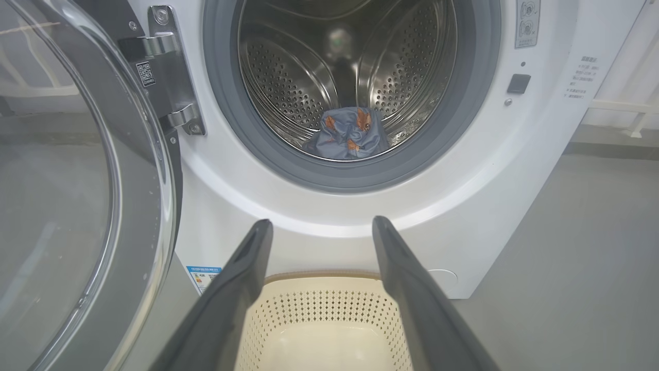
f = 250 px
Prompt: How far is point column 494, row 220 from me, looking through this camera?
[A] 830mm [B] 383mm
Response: B

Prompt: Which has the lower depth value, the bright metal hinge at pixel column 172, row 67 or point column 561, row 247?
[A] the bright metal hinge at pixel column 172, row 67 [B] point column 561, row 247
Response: A

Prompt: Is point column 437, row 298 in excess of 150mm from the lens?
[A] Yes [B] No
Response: B

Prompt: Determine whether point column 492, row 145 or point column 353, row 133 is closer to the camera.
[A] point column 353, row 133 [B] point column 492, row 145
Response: B

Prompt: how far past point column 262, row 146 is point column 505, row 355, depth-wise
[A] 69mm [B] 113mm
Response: B

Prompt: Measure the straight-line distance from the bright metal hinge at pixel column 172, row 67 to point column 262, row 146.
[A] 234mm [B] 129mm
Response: B

